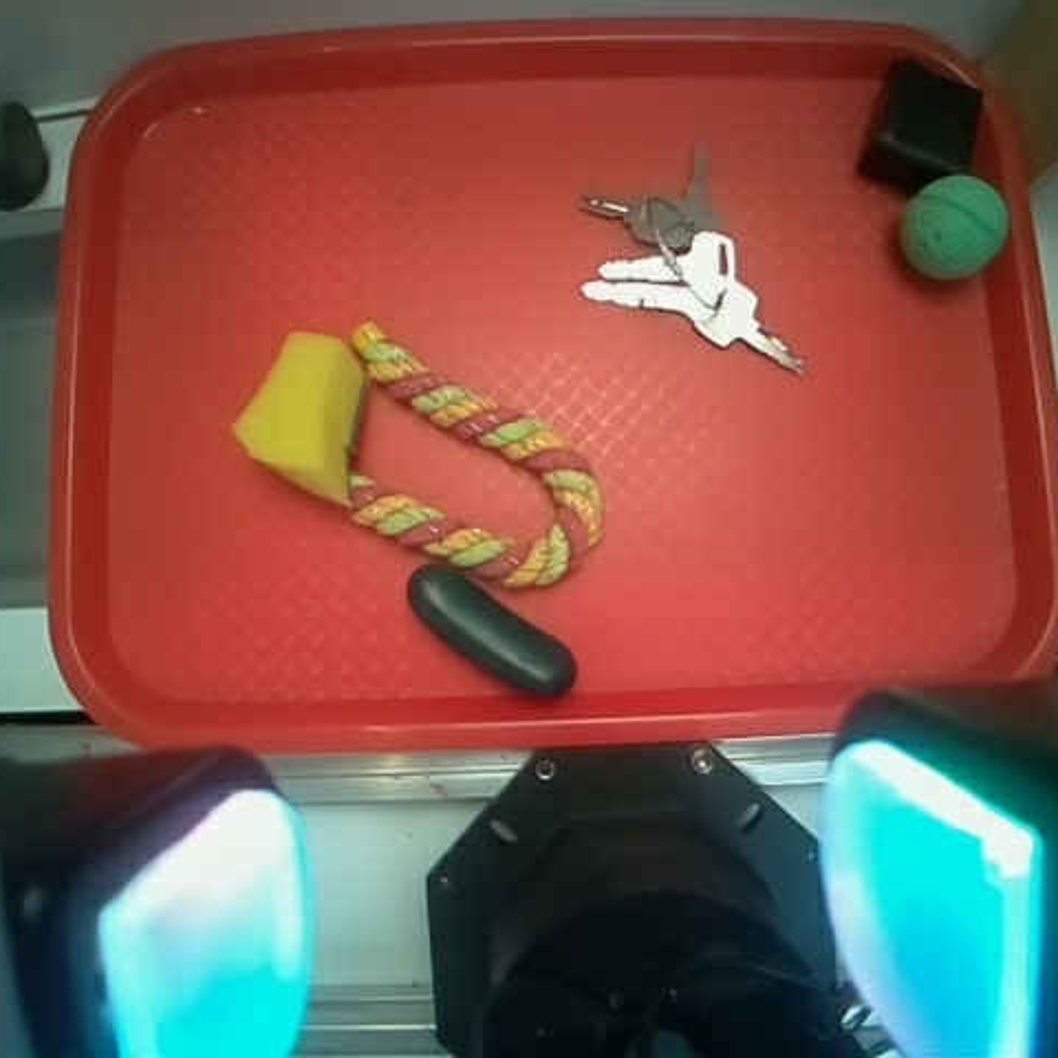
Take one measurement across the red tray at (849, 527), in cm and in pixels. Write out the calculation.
Real size ≈ 40.2 cm
Edge pixels: (58, 399), (1049, 369)
Apparent size = sqrt((1049 - 58)^2 + (399 - 369)^2) = 991 px
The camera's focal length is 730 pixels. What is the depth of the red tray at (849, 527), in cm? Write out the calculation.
Depth = focal length * real size / apparent size = 730 * 40.2 / 991 = 29.6 cm
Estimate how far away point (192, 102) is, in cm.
30.9
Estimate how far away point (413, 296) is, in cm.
30.0
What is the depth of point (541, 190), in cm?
30.5
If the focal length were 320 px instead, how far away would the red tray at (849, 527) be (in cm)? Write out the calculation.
Depth = focal length * real size / apparent size = 320 * 40.2 / 991 = 13.0 cm
